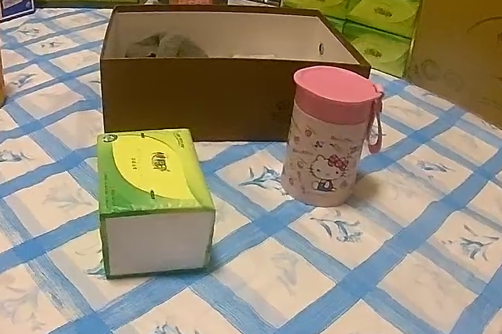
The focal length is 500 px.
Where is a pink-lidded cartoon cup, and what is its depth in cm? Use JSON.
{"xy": [330, 133], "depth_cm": 50.4}
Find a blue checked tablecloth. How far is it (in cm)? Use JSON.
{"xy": [295, 294], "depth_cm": 45.9}
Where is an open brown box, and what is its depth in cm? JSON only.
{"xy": [228, 79], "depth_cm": 58.8}
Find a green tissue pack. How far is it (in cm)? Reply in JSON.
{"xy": [155, 197], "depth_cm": 42.2}
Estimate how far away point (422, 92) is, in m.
0.807
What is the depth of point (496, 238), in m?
0.533
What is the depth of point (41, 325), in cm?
41.2
